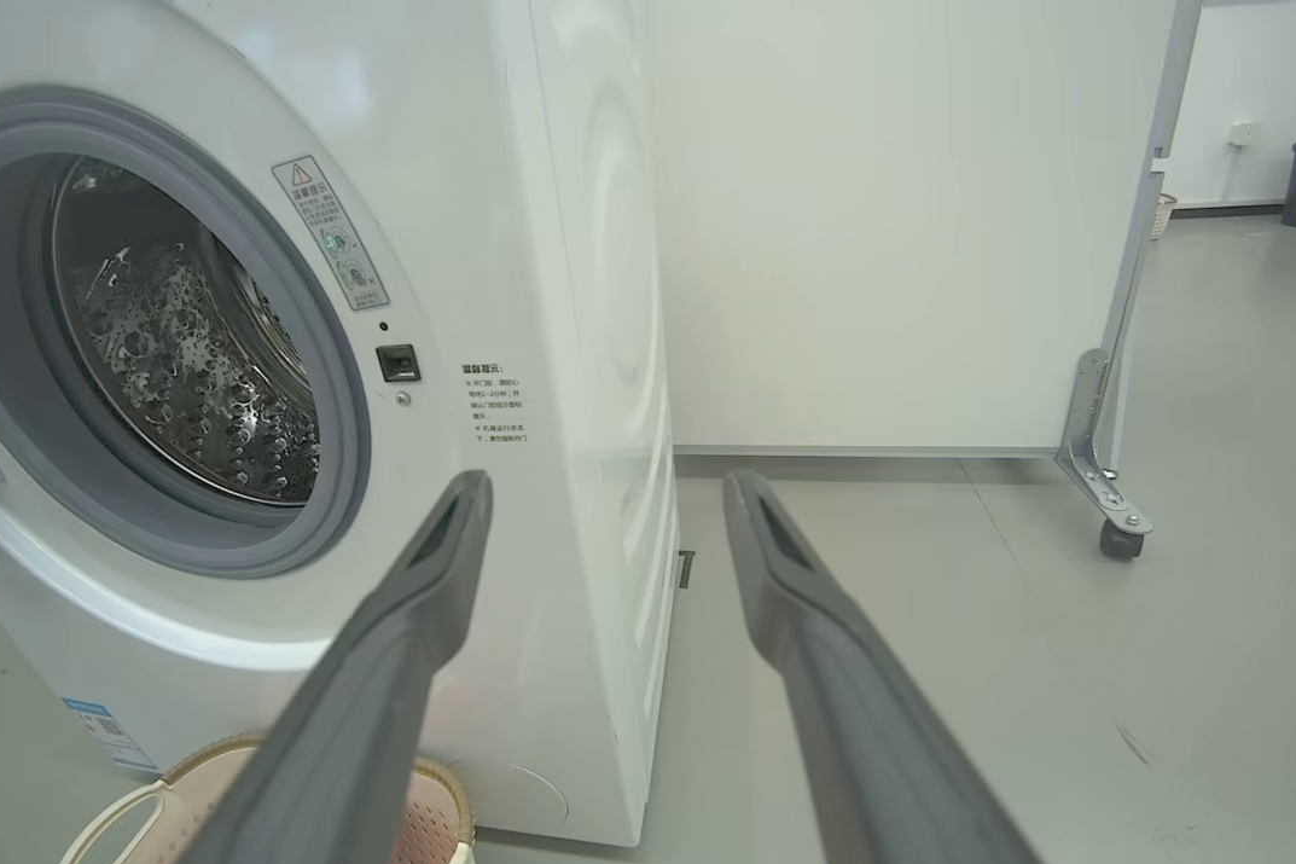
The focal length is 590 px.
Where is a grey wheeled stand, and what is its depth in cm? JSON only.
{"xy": [1123, 529], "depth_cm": 74.2}
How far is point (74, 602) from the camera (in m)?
0.495
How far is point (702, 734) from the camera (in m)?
0.641
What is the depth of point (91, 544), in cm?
48.1
